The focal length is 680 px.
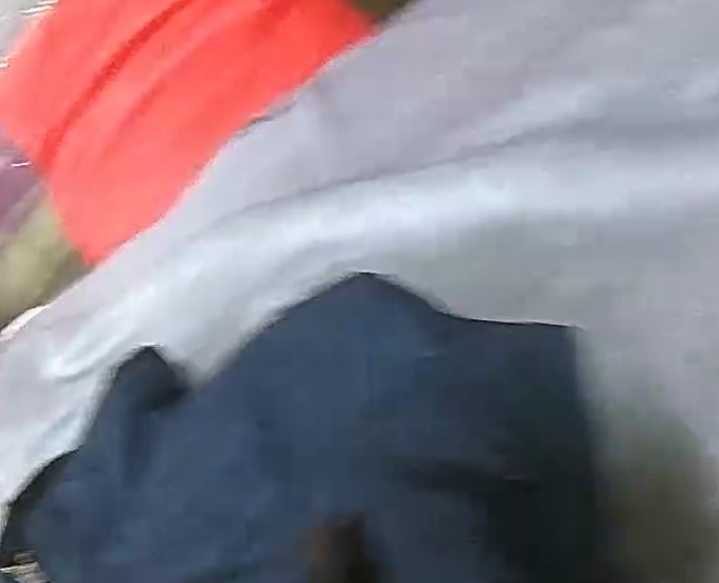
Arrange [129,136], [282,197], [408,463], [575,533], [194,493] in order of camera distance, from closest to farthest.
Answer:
[575,533] → [408,463] → [194,493] → [282,197] → [129,136]

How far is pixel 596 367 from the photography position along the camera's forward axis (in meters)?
0.197

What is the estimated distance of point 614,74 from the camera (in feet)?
0.911

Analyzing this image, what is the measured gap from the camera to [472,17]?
1.399ft

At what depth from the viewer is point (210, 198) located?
53.9cm

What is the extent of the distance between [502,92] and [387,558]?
25.1cm

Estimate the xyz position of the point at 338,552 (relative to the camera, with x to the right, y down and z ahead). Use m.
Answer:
(-0.005, 0.063, 0.155)

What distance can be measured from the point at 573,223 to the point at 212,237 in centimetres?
28.0

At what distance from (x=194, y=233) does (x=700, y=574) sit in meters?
0.435

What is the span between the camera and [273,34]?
0.617 metres

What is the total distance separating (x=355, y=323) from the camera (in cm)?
23.0

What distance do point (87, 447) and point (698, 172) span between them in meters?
0.312

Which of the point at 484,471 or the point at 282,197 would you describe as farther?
the point at 282,197

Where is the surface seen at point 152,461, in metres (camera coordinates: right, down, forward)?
(-0.097, 0.077, 0.300)

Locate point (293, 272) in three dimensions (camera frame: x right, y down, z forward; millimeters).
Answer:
(-35, -11, 359)

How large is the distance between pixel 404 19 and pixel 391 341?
1.271 feet

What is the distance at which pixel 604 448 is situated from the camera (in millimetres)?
179

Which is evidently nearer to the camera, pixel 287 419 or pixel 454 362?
pixel 454 362

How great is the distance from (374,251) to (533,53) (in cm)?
13.8

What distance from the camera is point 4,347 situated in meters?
0.631

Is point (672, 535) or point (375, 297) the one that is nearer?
point (672, 535)

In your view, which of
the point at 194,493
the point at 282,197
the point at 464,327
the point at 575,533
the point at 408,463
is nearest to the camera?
the point at 575,533

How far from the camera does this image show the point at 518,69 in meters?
0.335
